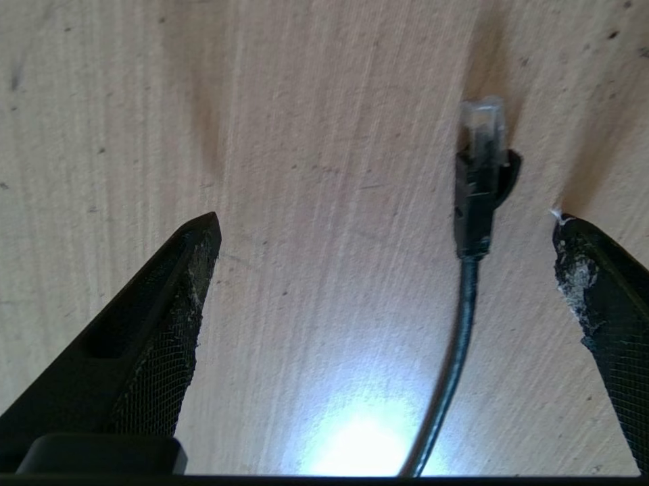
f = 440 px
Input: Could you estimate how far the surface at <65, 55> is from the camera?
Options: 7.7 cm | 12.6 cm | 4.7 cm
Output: 12.6 cm
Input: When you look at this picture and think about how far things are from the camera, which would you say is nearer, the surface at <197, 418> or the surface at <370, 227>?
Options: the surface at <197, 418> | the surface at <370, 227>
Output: the surface at <370, 227>
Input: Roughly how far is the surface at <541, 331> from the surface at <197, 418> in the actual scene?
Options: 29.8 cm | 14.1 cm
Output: 14.1 cm
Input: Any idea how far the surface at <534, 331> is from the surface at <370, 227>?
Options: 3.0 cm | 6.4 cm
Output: 6.4 cm
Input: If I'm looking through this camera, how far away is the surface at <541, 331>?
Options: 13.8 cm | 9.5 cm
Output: 13.8 cm
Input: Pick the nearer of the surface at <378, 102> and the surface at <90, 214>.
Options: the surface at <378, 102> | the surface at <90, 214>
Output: the surface at <378, 102>
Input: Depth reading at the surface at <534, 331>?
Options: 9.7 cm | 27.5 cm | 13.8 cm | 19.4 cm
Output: 13.8 cm
